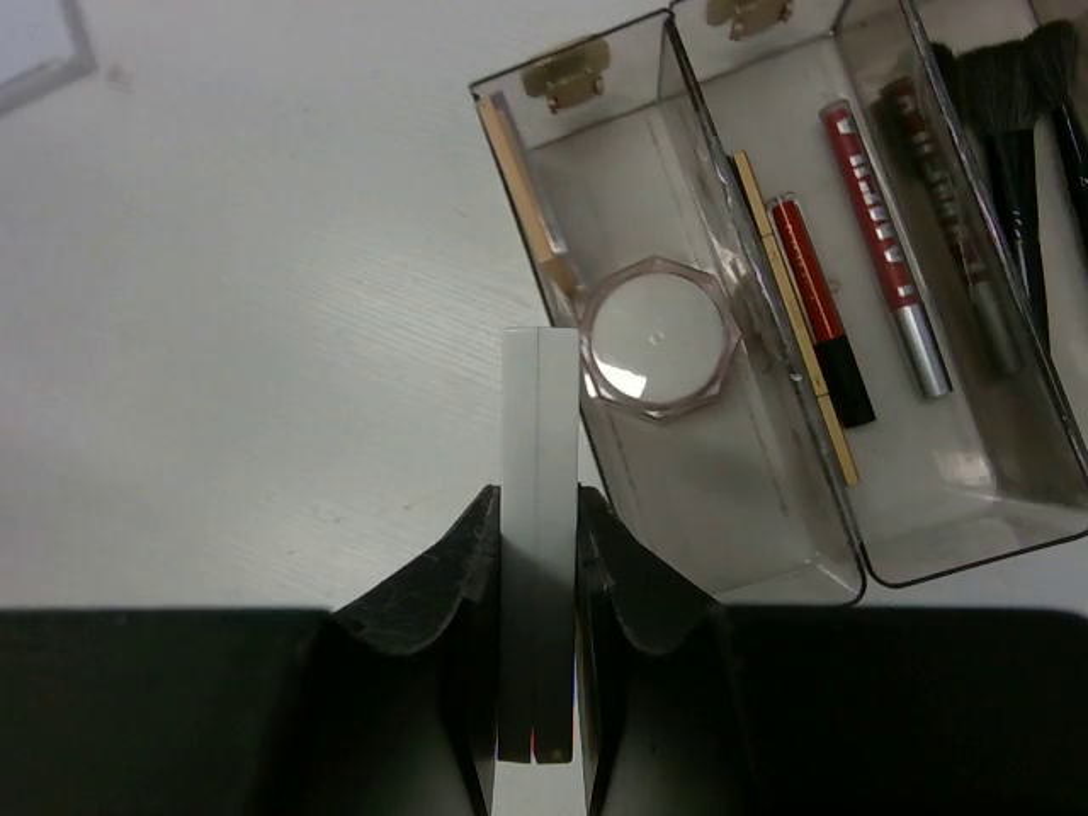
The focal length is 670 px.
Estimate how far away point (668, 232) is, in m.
0.302
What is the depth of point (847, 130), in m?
0.280
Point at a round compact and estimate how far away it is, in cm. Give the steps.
Position in the image: (658, 335)
Edge pixels: (633, 407), (681, 265)
Span in pixels = √((681 − 633)² + (407 − 265)²) = 150 px
True span ≈ 6.1 cm
Depth = focal length × true span / span in pixels = 670 × 6.1 / 150 = 27.2 cm
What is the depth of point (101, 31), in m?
0.347
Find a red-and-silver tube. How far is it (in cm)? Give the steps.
Position in the image: (855, 165)
Edge pixels: (833, 104), (938, 397)
Span in pixels = √((938 − 833)² + (397 − 104)²) = 311 px
True span ≈ 13.1 cm
Depth = focal length × true span / span in pixels = 670 × 13.1 / 311 = 28.2 cm
